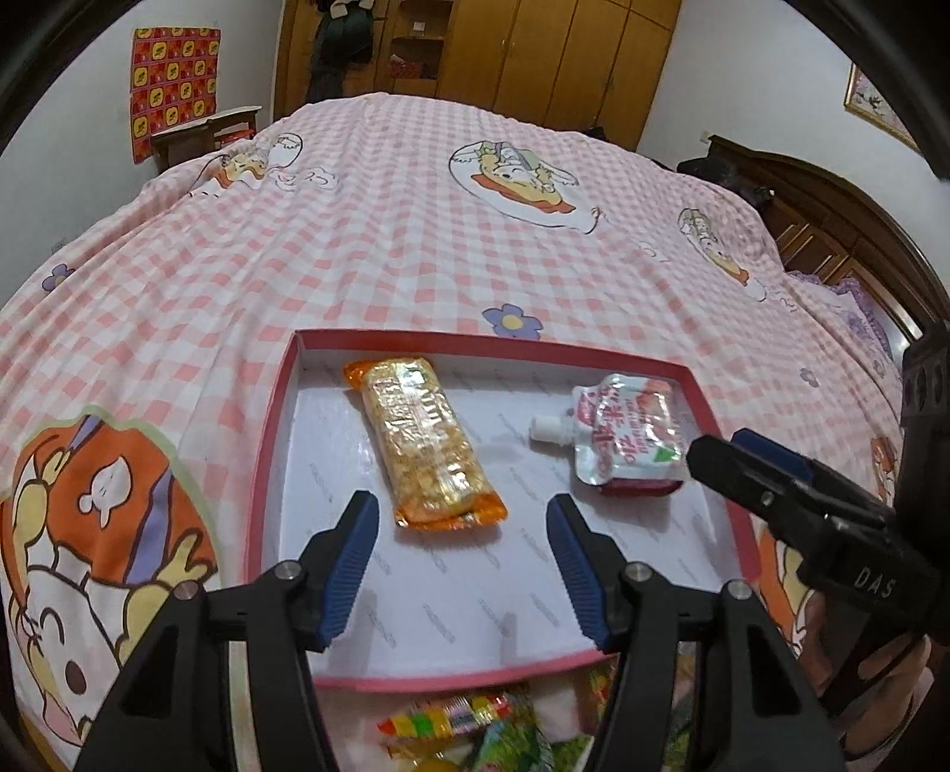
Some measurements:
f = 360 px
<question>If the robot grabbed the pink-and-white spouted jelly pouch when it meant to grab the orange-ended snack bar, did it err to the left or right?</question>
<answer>right</answer>
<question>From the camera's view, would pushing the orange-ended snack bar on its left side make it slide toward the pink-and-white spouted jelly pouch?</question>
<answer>yes</answer>
